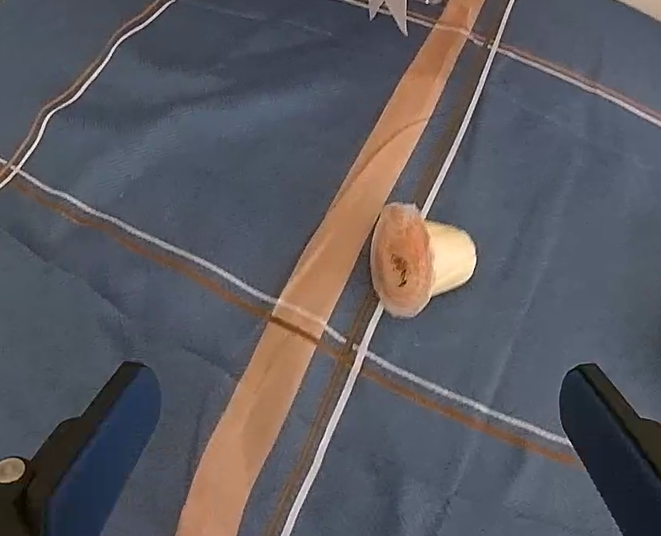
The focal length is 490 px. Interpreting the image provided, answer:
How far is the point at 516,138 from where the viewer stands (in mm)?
261

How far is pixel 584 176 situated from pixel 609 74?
0.356 feet

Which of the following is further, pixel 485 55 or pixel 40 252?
pixel 485 55

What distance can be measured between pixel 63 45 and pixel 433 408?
0.341 meters

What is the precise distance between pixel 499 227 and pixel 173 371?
173 millimetres

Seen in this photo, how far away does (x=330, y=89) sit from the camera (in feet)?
0.892

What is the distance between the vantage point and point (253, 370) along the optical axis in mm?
207

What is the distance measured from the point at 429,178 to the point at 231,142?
0.108 meters

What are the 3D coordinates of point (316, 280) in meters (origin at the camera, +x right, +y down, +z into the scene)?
(-0.006, 0.006, 0.225)

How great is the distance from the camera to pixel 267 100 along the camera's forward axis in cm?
26.9

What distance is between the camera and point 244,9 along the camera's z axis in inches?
12.02

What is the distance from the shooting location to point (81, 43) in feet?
0.961

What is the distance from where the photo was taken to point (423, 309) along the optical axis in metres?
0.221

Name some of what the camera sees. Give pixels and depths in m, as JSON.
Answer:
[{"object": "peach foil lid", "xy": [423, 260], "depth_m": 0.193}]

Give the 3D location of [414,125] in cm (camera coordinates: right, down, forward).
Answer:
(4.7, -8.0, 26.2)

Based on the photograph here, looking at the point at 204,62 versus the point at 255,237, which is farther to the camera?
the point at 204,62

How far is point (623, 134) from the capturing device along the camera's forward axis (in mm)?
266

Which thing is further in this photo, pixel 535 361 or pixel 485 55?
pixel 485 55
